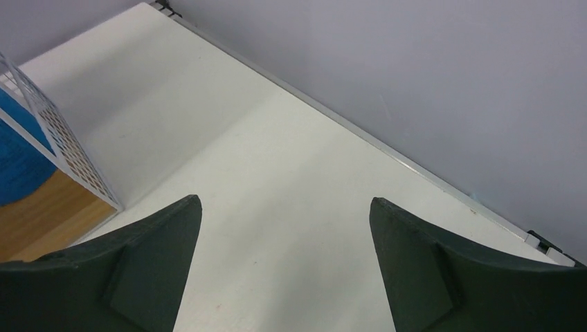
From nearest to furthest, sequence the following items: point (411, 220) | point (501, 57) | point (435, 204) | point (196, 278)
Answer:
point (411, 220) < point (501, 57) < point (196, 278) < point (435, 204)

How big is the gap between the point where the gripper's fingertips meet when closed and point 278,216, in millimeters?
142

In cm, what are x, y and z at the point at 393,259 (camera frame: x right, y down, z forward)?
(4.0, 3.7, 11.6)

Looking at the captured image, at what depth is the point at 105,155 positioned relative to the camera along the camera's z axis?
339 millimetres

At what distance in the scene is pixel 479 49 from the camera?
23.3 centimetres

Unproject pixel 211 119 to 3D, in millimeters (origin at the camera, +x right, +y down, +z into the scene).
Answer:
(-96, -55, 360)

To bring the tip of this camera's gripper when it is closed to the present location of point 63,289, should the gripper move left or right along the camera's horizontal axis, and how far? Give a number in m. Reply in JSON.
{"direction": "left", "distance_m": 0.042}

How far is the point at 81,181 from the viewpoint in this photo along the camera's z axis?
0.803 ft

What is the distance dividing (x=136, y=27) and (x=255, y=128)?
11.72 inches

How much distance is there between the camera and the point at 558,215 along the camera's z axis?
0.904 ft

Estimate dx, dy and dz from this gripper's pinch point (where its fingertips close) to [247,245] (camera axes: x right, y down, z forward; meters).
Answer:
(-0.037, 0.055, 0.125)

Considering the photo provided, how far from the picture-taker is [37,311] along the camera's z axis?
5.4cm

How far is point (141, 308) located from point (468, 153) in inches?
12.47

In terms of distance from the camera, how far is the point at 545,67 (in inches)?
8.29

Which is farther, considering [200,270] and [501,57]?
[200,270]

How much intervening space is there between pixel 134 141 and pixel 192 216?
0.848ft

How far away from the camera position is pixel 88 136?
35.5 cm

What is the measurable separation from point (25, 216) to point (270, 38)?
1.130ft

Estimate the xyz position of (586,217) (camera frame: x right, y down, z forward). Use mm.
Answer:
(258, 45, 259)

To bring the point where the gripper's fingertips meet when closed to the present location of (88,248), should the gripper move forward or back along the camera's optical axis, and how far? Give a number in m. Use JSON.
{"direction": "back", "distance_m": 0.068}

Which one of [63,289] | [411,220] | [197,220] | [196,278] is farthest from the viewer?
[196,278]

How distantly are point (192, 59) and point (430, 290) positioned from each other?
1.388 ft

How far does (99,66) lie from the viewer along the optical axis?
42.4cm

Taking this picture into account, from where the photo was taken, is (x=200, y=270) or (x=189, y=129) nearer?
(x=200, y=270)

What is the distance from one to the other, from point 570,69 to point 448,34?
85 millimetres

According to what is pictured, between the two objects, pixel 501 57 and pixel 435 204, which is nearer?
pixel 501 57

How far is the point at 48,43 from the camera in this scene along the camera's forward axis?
45.8 centimetres
